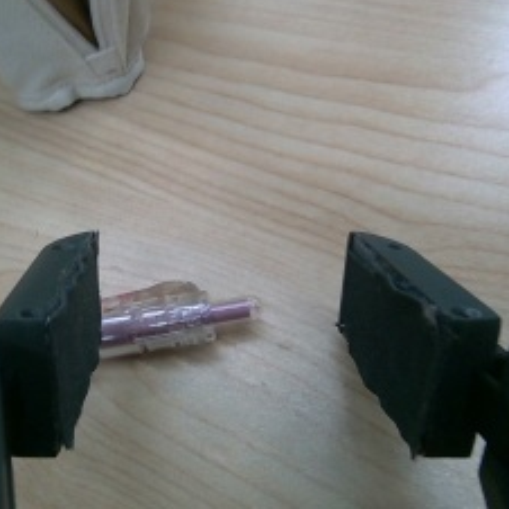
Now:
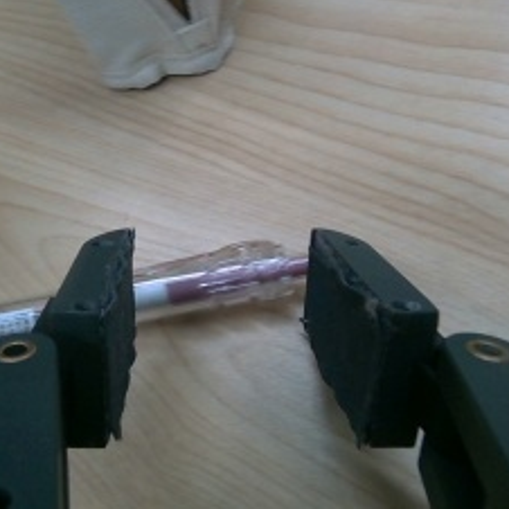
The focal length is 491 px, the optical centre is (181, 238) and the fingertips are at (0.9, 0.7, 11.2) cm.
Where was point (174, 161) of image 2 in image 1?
[84, 180]
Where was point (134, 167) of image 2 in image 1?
[45, 187]
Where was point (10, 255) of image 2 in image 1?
out of view
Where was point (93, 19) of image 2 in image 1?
[3, 44]
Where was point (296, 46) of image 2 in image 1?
[201, 72]
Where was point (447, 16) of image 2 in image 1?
[333, 49]
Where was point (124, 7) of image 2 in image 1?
[34, 34]
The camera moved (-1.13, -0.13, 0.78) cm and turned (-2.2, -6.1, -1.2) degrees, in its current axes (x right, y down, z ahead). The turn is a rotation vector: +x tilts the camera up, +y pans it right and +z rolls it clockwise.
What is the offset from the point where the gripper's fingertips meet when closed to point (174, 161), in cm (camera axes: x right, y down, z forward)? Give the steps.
In image 1: (84, 180)
Lens distortion: small
Without the rotation = (84, 180) rotated by (2.2, 6.1, 1.2) degrees = (138, 160)
Shift in x = 138 - 174 = -36 px
Pixels from centre = 138 - 181 = -43 px
Depth = (focal length * move right - pixels from centre * move ahead) / shift = (491 * (-1.13) - (-43) * 0.78) / (-36) = (-554.83 - (-33.54)) / (-36) = -521.29 / (-36) = 14.5 cm
Right of the camera = (x - centre x) * depth / focal length = (174 - 181) * 14.5 / 491 = -0.2 cm
Down from the camera = (y - centre y) * depth / focal length = (161 - 238) * 14.5 / 491 = -2.3 cm
From the fingertips = (right, down, depth) - fingertips = (-0.2, -2.3, 14.5) - (0.9, 0.7, 11.2) = (-1.1, -3.0, 3.3) cm
Between the fingers? no
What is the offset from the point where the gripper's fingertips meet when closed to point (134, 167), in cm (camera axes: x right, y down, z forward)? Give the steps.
In image 1: (45, 187)
Lens distortion: small
Without the rotation = (45, 187) rotated by (2.2, 6.1, 1.2) degrees = (101, 167)
Shift in x = 101 - 134 = -33 px
Pixels from centre = 101 - 181 = -80 px
Depth = (focal length * move right - pixels from centre * move ahead) / shift = (491 * (-1.13) - (-80) * 0.78) / (-33) = (-554.83 - (-62.4)) / (-33) = -492.43 / (-33) = 14.9 cm
Right of the camera = (x - centre x) * depth / focal length = (134 - 181) * 14.9 / 491 = -1.4 cm
Down from the camera = (y - centre y) * depth / focal length = (167 - 238) * 14.9 / 491 = -2.2 cm
From the fingertips = (right, down, depth) - fingertips = (-1.4, -2.2, 14.9) - (0.9, 0.7, 11.2) = (-2.3, -2.9, 3.7) cm
Between the fingers? no
